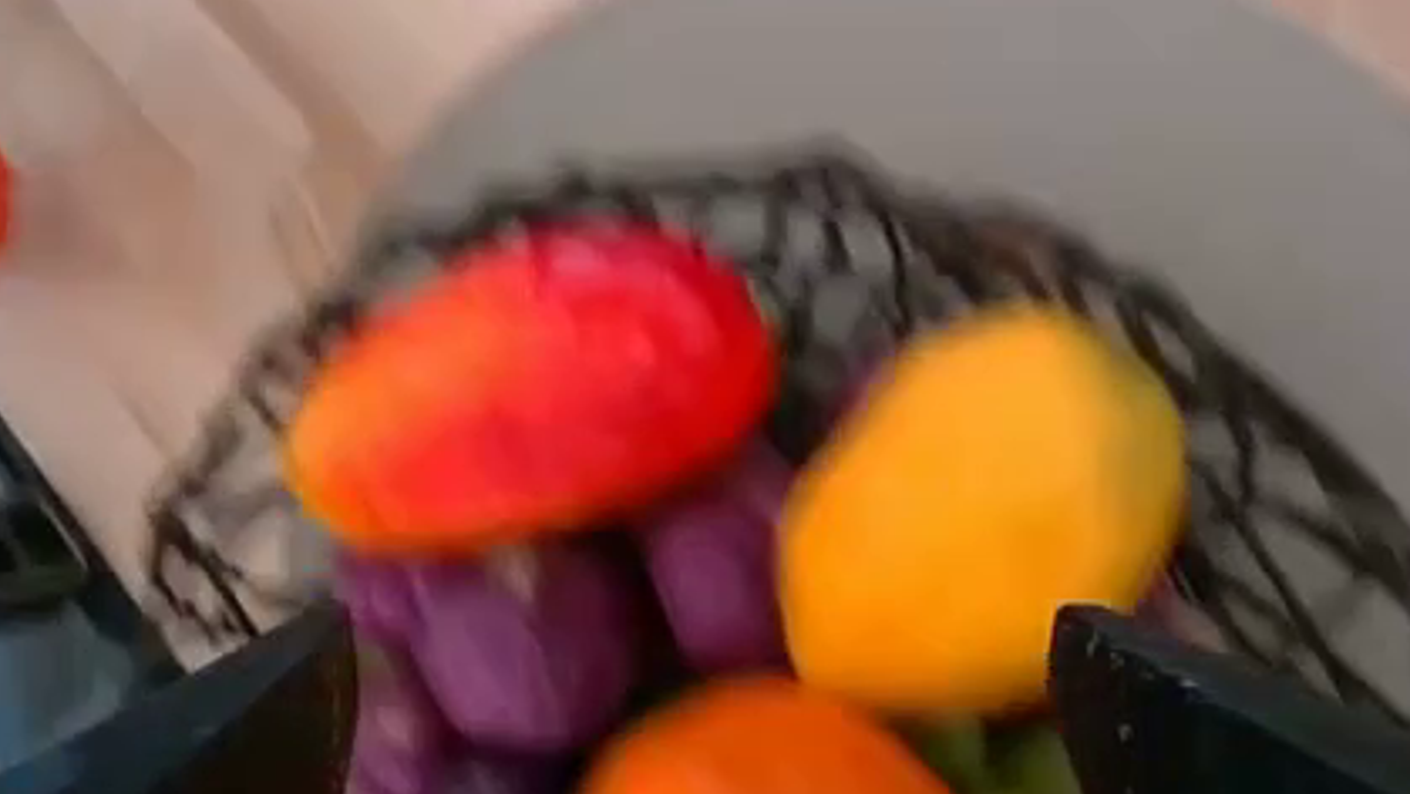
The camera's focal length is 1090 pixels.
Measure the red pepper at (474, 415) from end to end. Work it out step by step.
Real size ≈ 10.2 cm
Edges: (301, 494), (749, 290)
Apparent size = √((749 - 301)² + (494 - 290)²) = 492 px
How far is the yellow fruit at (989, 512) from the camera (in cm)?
18.1
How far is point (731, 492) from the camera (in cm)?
22.3
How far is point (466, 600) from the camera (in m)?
0.232
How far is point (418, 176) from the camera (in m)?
0.361
